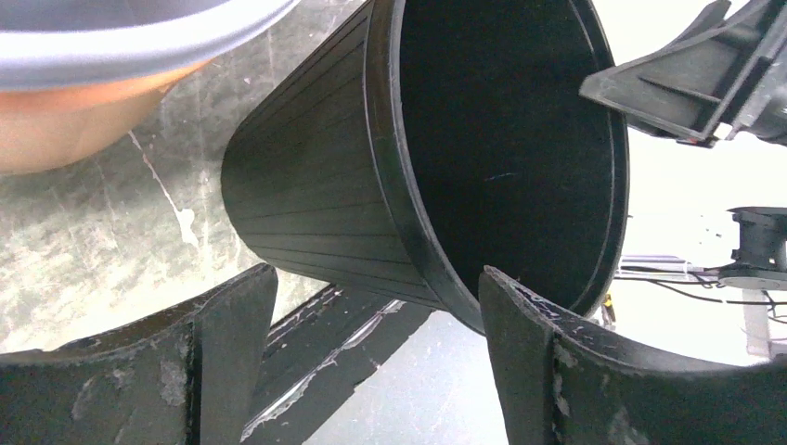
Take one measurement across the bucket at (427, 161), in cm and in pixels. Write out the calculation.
True size ≈ 32.8 cm
Opposite edges: (223, 165), (627, 165)
Apparent size = 627 − 223 = 404 px
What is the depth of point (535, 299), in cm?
10.8
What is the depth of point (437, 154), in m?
0.371
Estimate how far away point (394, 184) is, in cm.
15.9
